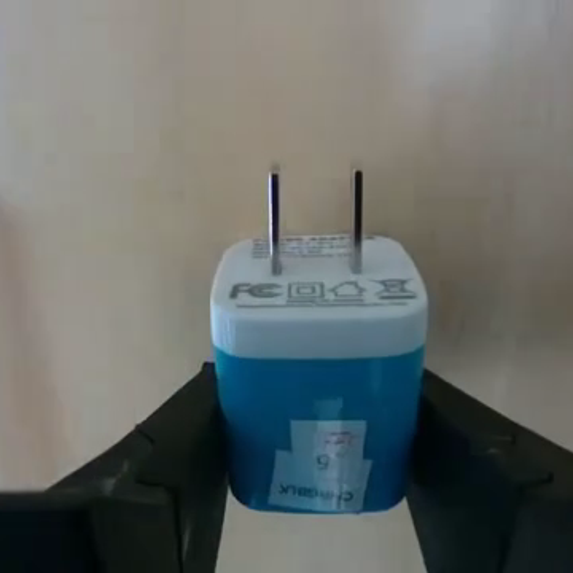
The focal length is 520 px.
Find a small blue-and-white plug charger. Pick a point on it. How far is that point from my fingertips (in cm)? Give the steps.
Where the fingertips would meet: pixel (313, 382), depth: about 11.0 cm
Small blue-and-white plug charger: pixel (319, 295), depth: about 7.4 cm
Ahead = object depth - fingertip depth = 7.4 - 11.0 = -3.6 cm
Right of the fingertips: about -0.2 cm
Down from the fingertips: about -1.9 cm
Distance = sqrt(ahead^2 + right^2 + down^2) = sqrt((-3.6)^2 + (-0.2)^2 + (-1.9)^2) = 4.1 cm
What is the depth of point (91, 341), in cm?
12.1
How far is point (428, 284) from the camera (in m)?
0.11
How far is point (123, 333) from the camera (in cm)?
11.9
